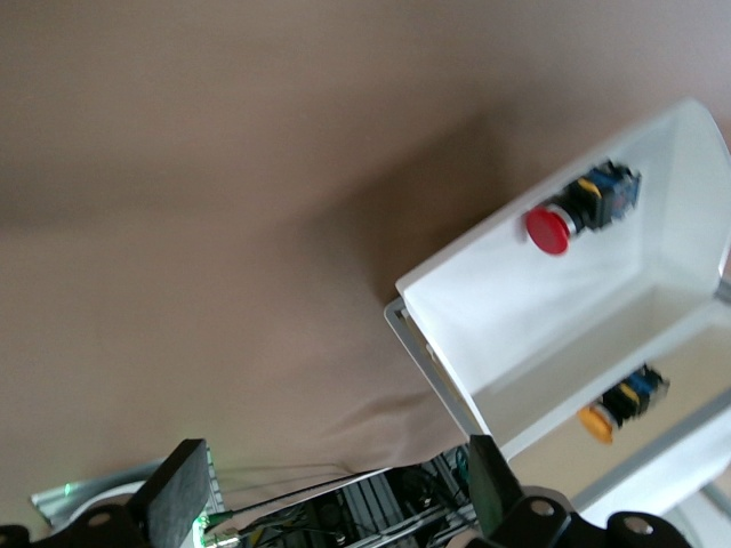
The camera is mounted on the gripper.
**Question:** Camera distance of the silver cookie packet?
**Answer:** I don't see a silver cookie packet.

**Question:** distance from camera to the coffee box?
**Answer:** I can't see the coffee box here.

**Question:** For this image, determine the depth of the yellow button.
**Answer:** Maybe 15.7 in.

